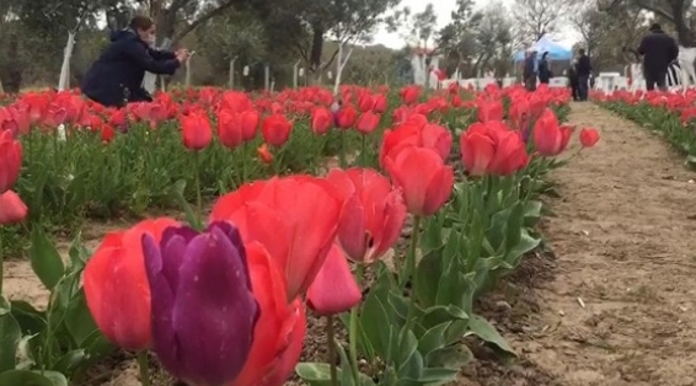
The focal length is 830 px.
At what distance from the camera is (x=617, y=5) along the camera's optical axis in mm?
46277

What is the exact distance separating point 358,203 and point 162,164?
11.2 ft

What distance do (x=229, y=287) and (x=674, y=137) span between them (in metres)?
7.01

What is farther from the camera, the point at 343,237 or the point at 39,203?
the point at 39,203

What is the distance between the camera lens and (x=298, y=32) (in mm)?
28371

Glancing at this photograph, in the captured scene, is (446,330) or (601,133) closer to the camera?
(446,330)

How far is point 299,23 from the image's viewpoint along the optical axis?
92.5 ft

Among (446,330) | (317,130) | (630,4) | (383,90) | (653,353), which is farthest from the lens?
(630,4)

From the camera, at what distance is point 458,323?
1658 mm

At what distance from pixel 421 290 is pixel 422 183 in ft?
2.32

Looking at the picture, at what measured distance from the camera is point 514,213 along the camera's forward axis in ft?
8.17

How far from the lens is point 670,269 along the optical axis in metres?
3.07

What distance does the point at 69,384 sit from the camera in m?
1.63

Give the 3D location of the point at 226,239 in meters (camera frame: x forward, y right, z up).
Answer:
(0.52, -0.08, -0.03)

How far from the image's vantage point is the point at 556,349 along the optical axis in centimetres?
220

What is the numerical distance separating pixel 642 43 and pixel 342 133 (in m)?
12.3

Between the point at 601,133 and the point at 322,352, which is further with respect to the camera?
the point at 601,133

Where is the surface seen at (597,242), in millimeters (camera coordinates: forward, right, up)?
(3465, 1036, -207)

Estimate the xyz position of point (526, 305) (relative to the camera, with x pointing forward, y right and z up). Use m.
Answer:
(2.50, 0.54, -0.34)

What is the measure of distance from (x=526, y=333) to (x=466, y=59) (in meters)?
53.5

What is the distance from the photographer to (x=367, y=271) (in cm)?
257

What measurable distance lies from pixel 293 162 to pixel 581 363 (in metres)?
3.12

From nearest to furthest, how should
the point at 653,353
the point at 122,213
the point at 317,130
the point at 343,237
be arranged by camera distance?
the point at 343,237 < the point at 653,353 < the point at 317,130 < the point at 122,213
